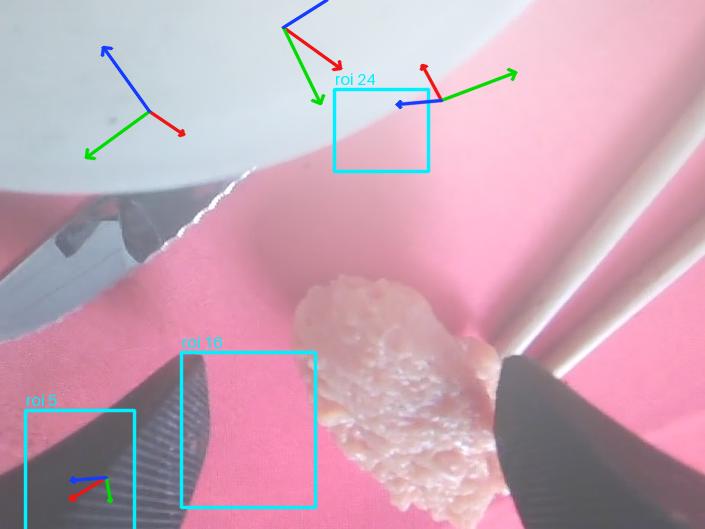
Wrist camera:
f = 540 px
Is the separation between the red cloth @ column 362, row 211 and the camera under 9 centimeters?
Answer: no
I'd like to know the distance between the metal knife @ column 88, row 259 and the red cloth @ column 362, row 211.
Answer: 6.0 centimeters
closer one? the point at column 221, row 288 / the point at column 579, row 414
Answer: the point at column 579, row 414
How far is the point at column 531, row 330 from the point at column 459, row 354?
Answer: 2.5 centimeters
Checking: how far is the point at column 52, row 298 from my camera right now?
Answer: 12.0 centimeters
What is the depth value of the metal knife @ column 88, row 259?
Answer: 11.7 centimeters
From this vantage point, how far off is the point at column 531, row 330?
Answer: 13.7 centimeters
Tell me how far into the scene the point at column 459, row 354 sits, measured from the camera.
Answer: 12.3 centimeters
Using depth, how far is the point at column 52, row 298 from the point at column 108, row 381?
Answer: 2.7 centimeters
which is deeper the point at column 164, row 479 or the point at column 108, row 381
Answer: the point at column 108, row 381
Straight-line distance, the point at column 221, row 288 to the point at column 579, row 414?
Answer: 7.9 centimeters
